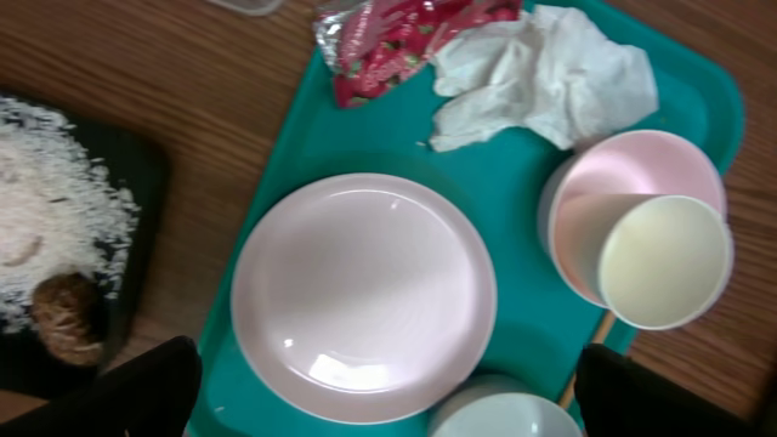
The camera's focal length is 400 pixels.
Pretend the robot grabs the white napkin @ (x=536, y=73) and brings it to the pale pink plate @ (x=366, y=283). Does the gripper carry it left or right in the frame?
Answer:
Left.
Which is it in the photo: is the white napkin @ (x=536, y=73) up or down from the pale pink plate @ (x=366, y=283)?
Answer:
Up.
